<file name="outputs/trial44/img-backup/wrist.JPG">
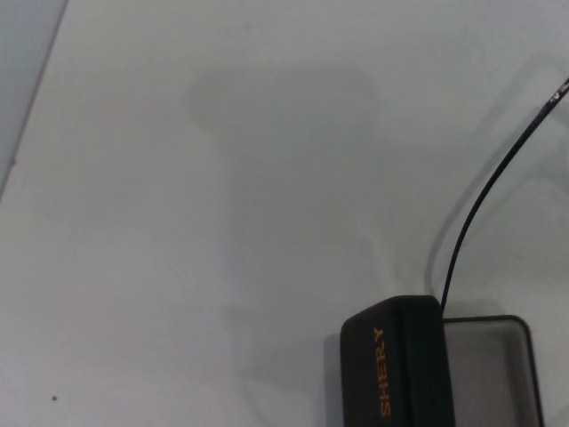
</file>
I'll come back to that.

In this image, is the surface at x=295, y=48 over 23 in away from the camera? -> Nope
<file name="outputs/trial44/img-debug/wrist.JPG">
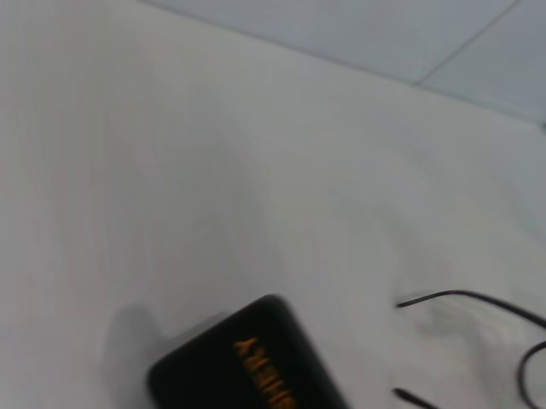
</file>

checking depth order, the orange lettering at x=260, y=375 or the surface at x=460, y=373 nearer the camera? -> The orange lettering at x=260, y=375, it seems.
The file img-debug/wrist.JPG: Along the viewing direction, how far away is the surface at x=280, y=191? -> Estimated at 14.5 in.
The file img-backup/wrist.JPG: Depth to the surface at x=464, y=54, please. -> About 11.9 in from the camera.
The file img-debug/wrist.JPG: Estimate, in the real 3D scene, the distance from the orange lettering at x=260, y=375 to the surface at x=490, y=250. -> approx 14.9 in
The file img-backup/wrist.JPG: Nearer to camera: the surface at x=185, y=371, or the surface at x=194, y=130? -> Looks like the surface at x=185, y=371.
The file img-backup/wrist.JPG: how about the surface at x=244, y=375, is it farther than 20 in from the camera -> Nope
